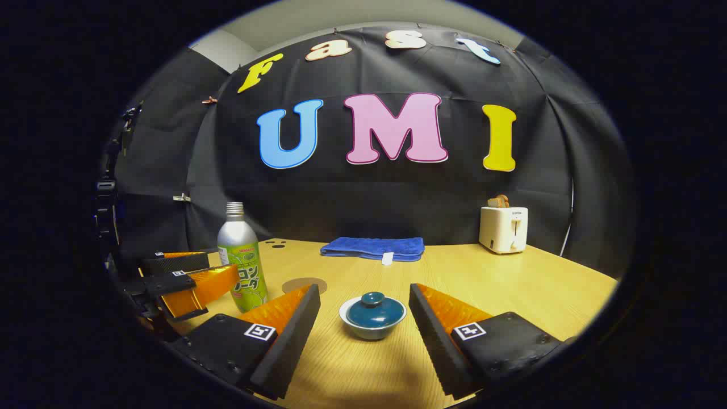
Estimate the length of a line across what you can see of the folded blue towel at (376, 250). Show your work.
Physical size: about 37.6 cm
Edge pixels: (320, 250), (424, 250)
Size in the image = 424 - 320 = 104 px
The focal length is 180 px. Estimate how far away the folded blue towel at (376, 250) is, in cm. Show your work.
Depth = focal length * physical size / size in the image = 180 * 37.6 / 104 = 65.1 cm
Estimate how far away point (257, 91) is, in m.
0.638
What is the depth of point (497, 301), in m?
0.226
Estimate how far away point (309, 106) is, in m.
0.642
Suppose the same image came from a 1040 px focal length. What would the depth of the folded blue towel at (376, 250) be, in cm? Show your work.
Depth = focal length * physical size / size in the image = 1040 * 37.6 / 104 = 376.0 cm
